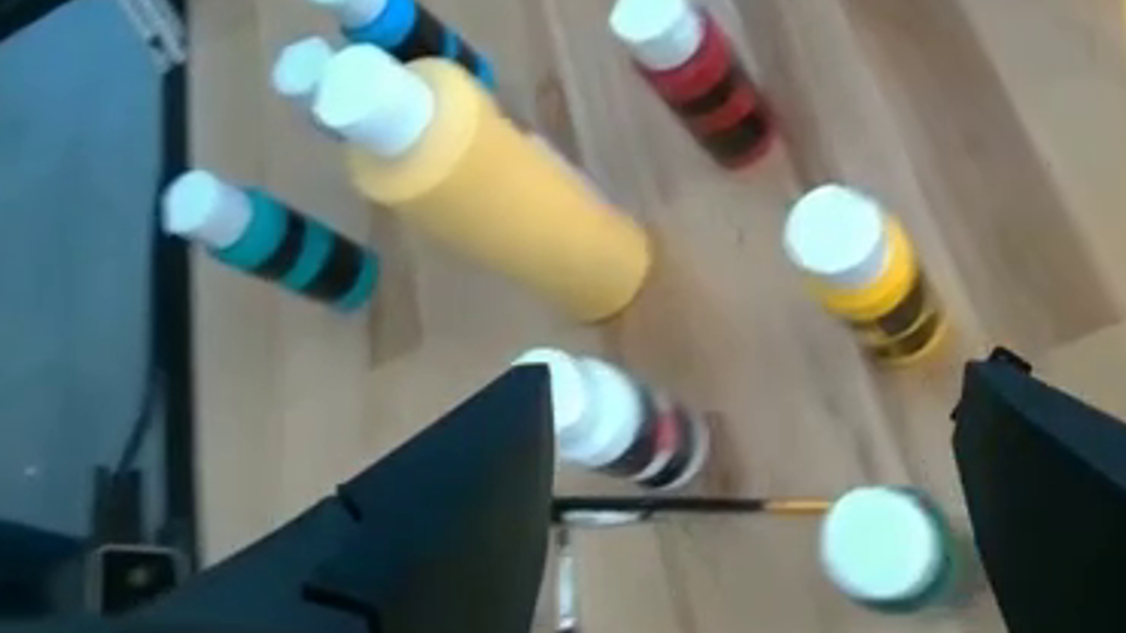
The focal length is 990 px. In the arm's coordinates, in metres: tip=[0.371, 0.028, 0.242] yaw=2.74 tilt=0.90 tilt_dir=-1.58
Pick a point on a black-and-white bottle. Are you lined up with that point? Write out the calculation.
Black-and-white bottle: at (607, 415)
Going straight down, the gripper lands at: (1046, 598)
Offset right in the picture ≈ -0.114 m
Offset up in the picture ≈ 0.051 m
Picture right, in the arm's axes = (cos(yaw), sin(yaw)) = (cos(2.74), sin(2.74)) = (-0.920, 0.391)
Picture up, in the arm's axes = (-sin(yaw), cos(yaw)) = (-0.391, -0.920)
Move = offset right × picture right + offset up × picture up = -0.114 × (-0.920, 0.391) + 0.051 × (-0.391, -0.920) = (0.085, -0.091) m
Goal = tip + move = (0.371, 0.028) + (0.085, -0.091) = (0.456, -0.063) m
Length of the move = √(0.085² + (-0.091)²) = 0.125 m
Lined up (within 0.02 m)? 0.125 ≥ 0.02, so no
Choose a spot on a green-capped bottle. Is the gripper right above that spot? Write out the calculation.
Green-capped bottle: at (884, 549)
Going straight down, the gripper lands at: (1046, 598)
Offset right in the picture ≈ -0.026 m
Offset up in the picture ≈ 0.004 m
Picture right, in the arm's axes = (cos(yaw), sin(yaw)) = (cos(2.74), sin(2.74)) = (-0.920, 0.391)
Picture up, in the arm's axes = (-sin(yaw), cos(yaw)) = (-0.391, -0.920)
Move = offset right × picture right + offset up × picture up = -0.026 × (-0.920, 0.391) + 0.004 × (-0.391, -0.920) = (0.022, -0.014) m
Goal = tip + move = (0.371, 0.028) + (0.022, -0.014) = (0.393, 0.014) m
Length of the move = √(0.022² + (-0.014)²) = 0.026 m
Lined up (within 0.02 m)? 0.026 ≥ 0.02, so no
